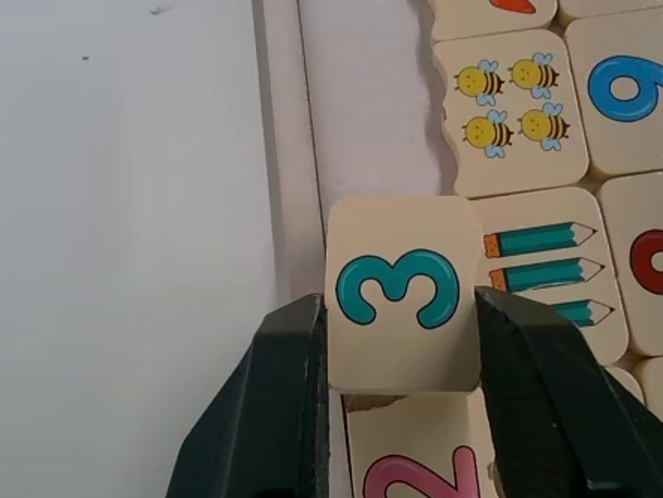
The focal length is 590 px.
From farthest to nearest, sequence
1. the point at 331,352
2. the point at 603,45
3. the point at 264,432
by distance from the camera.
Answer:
the point at 603,45 → the point at 331,352 → the point at 264,432

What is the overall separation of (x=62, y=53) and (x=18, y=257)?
51 mm

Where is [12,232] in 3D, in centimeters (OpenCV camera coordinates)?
(-7.3, -0.4, 13.5)

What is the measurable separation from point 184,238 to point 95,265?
0.021 m

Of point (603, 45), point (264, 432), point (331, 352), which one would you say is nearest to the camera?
point (264, 432)

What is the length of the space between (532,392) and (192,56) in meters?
0.109

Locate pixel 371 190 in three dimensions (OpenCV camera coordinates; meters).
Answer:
(0.009, -0.012, 0.125)

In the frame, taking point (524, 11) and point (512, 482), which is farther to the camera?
point (524, 11)

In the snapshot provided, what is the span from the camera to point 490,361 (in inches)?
3.56

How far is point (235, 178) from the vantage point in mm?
131

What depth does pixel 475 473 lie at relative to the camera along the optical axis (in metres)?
0.109

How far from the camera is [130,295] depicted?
0.129 m

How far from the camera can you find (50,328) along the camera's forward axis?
0.425 ft

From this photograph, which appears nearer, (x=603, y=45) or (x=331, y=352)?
(x=331, y=352)

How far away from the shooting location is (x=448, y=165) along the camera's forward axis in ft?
0.404

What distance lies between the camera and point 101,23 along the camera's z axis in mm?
144

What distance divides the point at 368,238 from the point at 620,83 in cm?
6.5

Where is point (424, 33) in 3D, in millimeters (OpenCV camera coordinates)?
(21, -48, 131)

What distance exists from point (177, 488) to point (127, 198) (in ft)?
0.280

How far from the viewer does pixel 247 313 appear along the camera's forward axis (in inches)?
4.90

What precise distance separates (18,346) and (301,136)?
7.7 cm

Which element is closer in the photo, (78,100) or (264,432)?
(264,432)

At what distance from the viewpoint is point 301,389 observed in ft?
0.235
